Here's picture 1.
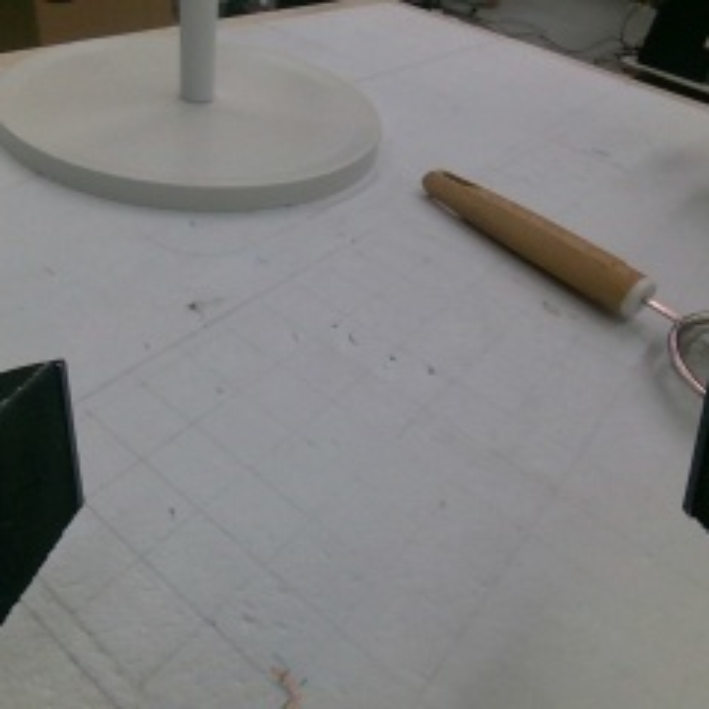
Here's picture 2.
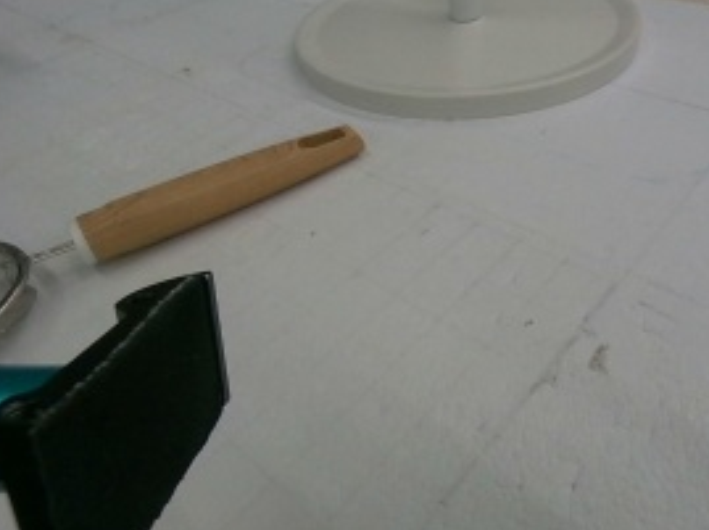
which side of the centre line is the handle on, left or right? Left
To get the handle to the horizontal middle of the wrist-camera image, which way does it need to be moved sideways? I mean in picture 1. Left
